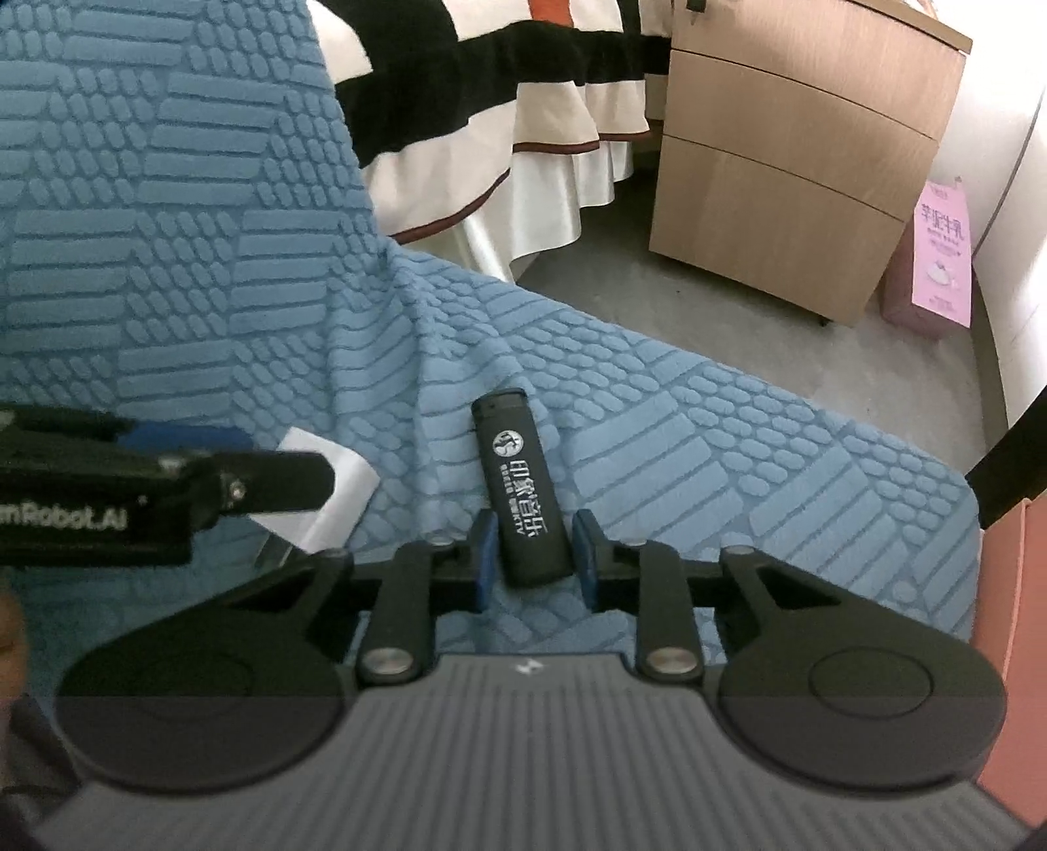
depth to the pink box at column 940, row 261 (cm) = 66
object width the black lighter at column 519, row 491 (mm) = 24
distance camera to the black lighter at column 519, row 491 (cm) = 18
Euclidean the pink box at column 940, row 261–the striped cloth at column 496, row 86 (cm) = 87
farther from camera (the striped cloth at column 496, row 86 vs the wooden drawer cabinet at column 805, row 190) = wooden drawer cabinet
